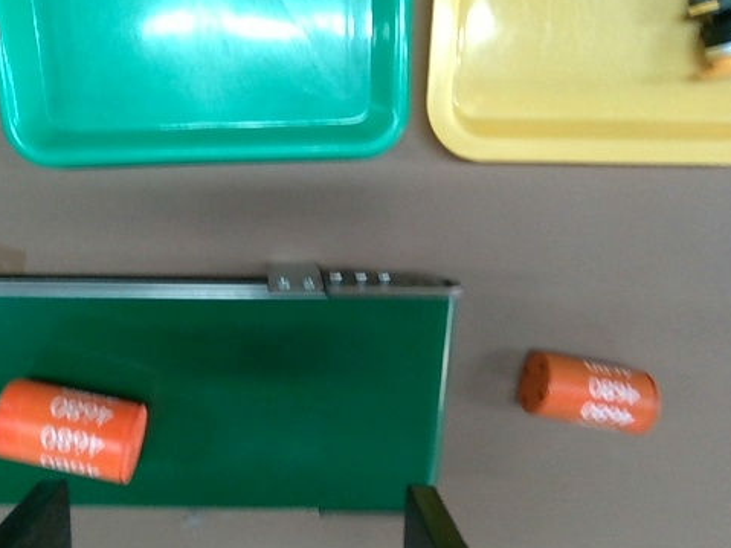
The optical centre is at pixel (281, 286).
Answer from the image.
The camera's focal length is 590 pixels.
Compute the position of the orange cylinder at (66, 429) relative to the camera in cm. Axis convention: x right, y down, z forward.
(-12.9, 8.6, 35.2)
